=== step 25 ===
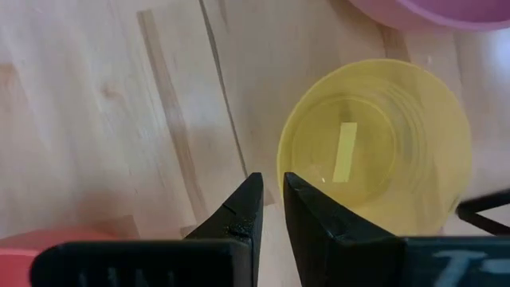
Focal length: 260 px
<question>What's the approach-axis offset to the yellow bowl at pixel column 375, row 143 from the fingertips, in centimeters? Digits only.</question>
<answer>9</answer>
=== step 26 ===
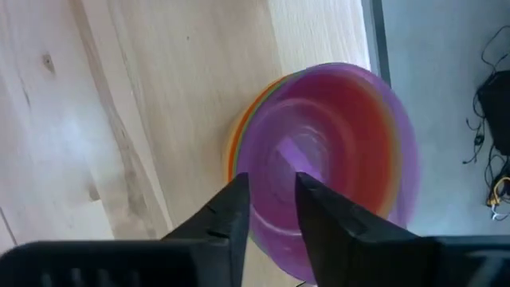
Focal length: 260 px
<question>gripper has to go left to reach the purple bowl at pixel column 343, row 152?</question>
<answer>No</answer>
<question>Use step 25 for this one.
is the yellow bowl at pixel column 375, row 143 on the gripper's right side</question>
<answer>Yes</answer>
